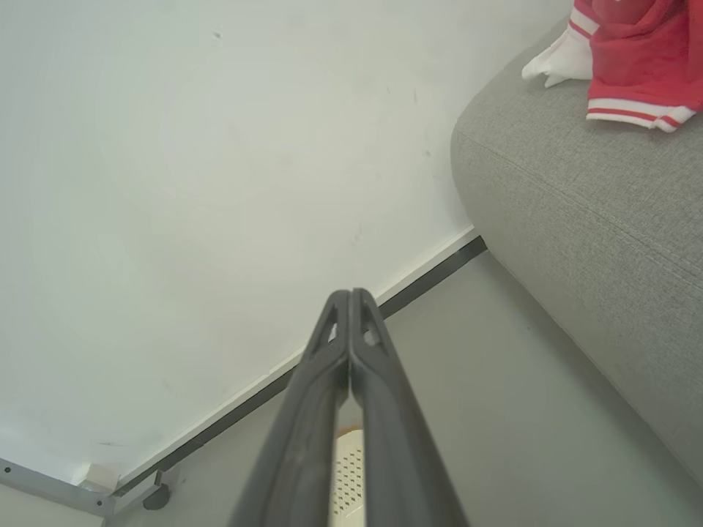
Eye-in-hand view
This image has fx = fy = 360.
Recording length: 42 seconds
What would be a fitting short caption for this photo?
Gripper near a grey sofa and white wall
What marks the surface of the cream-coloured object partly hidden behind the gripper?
Rows of small dark dots or holes
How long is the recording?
42 seconds
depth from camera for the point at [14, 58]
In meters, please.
0.474
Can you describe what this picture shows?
A grey two-fingered gripper points toward a white wall and grey floor, with a red and white garment lying on grey upholstered furniture at the upper right.
